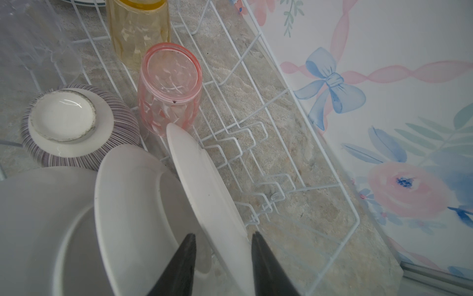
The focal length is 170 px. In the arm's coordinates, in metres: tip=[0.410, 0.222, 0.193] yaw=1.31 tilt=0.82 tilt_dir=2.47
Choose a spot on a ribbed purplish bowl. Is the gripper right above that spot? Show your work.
Ribbed purplish bowl: pixel (77, 128)
Where the gripper would land: (214, 238)
Error right in the image ≈ -0.112 m
Error up in the image ≈ 0.086 m
Image right, in the arm's axes = (cos(yaw), sin(yaw)) = (cos(1.31), sin(1.31)) = (0.258, 0.966)
Image up, in the arm's axes = (-sin(yaw), cos(yaw)) = (-0.966, 0.258)
Move = error right · image right + error up · image up = -0.112 · (0.258, 0.966) + 0.086 · (-0.966, 0.258) = (-0.112, -0.086) m
New position = tip + move = (0.410, 0.222) + (-0.112, -0.086) = (0.298, 0.136) m
Distance to move = √((-0.112)² + (-0.086)²) = 0.141 m
Lined up (within 0.02 m)? 0.141 ≥ 0.02, so no
